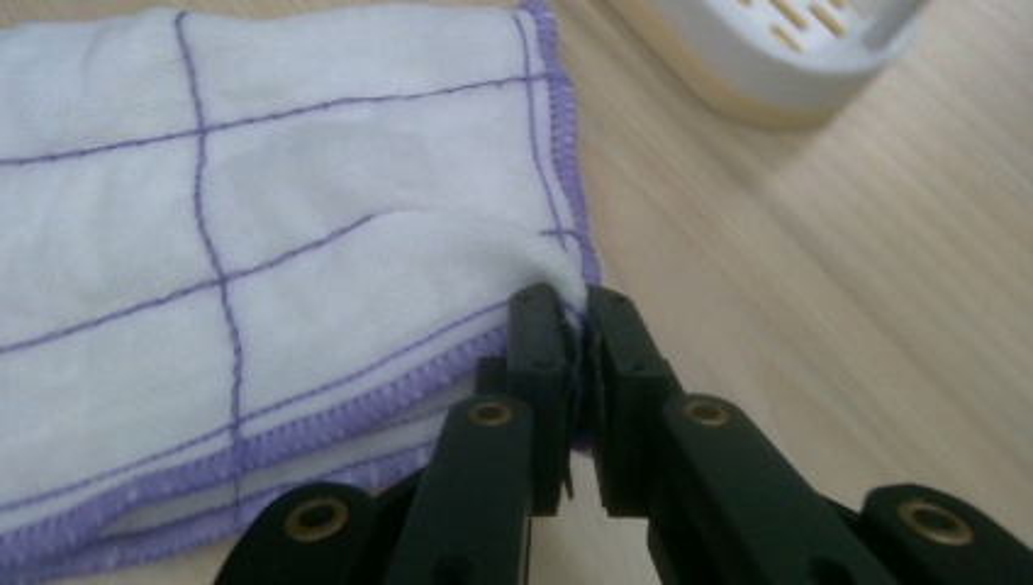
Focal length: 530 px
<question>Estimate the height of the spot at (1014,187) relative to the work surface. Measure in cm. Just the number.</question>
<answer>0.0</answer>
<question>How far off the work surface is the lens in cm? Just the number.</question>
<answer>12.7</answer>
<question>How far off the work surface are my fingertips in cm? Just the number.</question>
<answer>1.9</answer>
